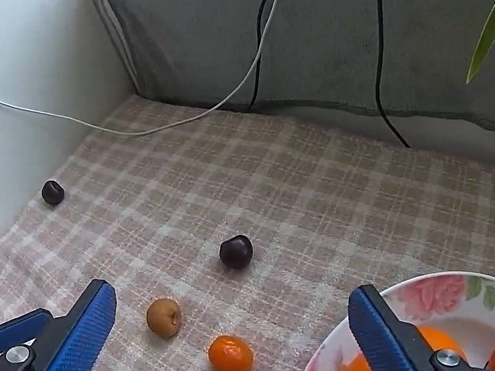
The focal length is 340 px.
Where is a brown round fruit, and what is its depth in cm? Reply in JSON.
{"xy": [164, 316], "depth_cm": 21.7}
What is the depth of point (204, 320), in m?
0.23
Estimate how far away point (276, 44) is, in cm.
29.6
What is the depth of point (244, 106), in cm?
36.9
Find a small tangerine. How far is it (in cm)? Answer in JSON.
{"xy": [231, 355], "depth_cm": 18.7}
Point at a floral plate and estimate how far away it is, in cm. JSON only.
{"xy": [435, 294], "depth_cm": 16.6}
